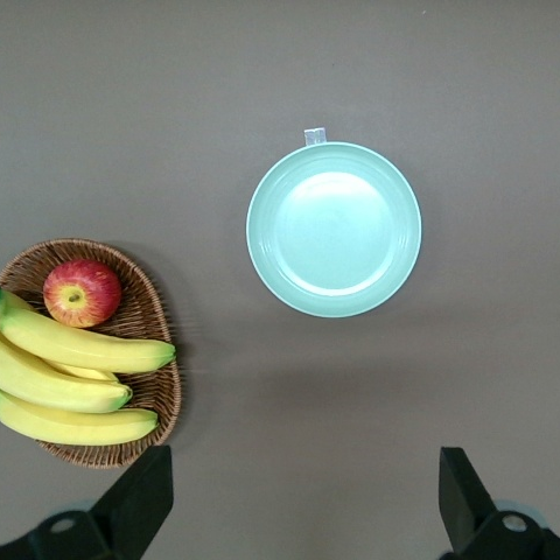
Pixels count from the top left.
The red apple lies, in relation to the plate at (334, 216), on the left side of it in the image.
Looking at the image, the brown woven basket at (139, 317) is positioned relative to the plate at (334, 216) in this vertical direction: down.
In the photo, the plate at (334, 216) appears, relative to the brown woven basket at (139, 317), more to the right.
